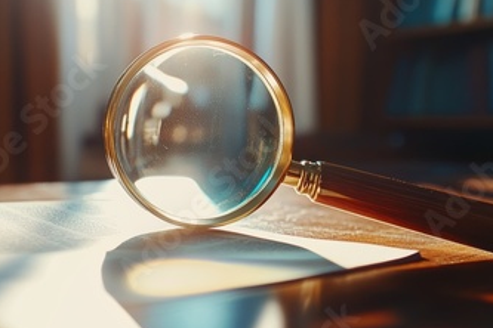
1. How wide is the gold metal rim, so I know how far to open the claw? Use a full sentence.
The span of the gold metal rim from edge to edge is 8.5 cm.
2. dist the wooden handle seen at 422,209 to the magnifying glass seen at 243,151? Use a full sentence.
The 3D distance between the wooden handle seen at 422,209 and the magnifying glass seen at 243,151 comes to 8.3 cm.
